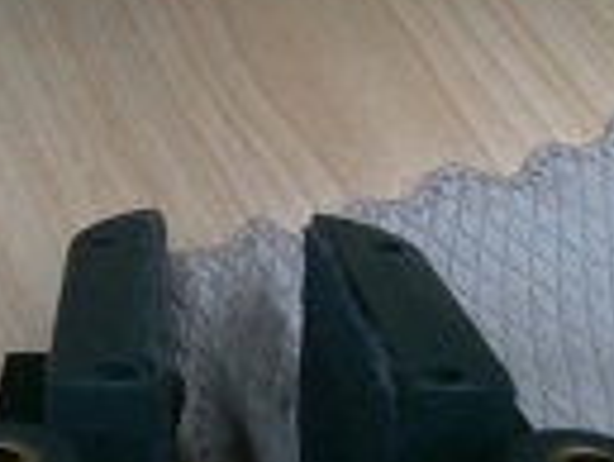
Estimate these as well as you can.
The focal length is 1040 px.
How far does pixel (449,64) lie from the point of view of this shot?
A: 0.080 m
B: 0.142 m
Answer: B
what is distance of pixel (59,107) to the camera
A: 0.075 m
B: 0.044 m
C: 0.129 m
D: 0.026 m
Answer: C
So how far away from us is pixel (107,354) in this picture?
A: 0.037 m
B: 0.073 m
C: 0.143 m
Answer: B
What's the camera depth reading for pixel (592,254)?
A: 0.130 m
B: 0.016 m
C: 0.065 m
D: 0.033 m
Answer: A
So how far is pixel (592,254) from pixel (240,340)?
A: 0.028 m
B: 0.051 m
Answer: B
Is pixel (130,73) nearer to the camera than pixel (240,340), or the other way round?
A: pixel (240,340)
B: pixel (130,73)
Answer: A
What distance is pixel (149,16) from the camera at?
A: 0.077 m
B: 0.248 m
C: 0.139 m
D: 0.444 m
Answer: C
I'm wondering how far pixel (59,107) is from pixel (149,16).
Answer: 0.019 m
